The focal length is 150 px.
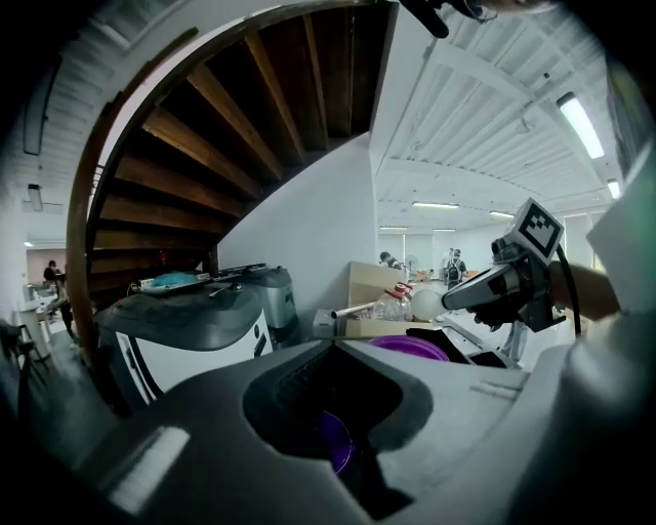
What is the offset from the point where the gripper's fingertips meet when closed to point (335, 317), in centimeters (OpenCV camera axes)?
(2.4, 20.2, 60.7)

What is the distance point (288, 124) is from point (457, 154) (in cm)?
222.4

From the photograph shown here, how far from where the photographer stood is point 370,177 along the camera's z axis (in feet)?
4.680

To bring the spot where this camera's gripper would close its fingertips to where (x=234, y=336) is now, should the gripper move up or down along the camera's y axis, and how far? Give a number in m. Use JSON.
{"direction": "down", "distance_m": 0.154}

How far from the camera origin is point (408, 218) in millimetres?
4116

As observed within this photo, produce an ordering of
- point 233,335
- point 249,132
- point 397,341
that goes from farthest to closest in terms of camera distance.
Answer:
point 249,132 → point 233,335 → point 397,341

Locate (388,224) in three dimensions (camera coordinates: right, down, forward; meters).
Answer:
(1.736, -1.158, 4.248)

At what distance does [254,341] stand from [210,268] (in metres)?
1.507

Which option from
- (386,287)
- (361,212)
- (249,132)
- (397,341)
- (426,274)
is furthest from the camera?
(426,274)

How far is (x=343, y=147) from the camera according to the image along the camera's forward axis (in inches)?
53.66

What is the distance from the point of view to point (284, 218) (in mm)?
1445

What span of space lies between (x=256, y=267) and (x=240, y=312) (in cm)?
77.0

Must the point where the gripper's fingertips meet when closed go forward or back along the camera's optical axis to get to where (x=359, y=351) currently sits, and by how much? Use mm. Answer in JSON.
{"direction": "back", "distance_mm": 18}

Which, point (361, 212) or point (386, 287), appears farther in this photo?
point (361, 212)

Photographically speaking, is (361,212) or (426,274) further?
(426,274)

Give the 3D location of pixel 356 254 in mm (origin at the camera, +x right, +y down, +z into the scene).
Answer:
(266, -90, 1500)

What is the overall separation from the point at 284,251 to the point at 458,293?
1.457 m

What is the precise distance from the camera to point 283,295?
3.572 feet

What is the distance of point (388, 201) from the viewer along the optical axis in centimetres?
367.5

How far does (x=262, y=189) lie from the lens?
54.08 inches

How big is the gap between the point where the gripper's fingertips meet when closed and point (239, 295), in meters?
0.454

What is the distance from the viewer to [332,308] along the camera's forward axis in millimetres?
1531

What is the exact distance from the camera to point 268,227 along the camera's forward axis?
1.455m

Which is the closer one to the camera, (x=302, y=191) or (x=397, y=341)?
(x=397, y=341)

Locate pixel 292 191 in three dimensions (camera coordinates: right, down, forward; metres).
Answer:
(-0.354, -0.711, 1.410)

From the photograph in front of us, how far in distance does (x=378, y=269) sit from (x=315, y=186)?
1012mm

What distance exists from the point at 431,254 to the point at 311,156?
5.055 meters
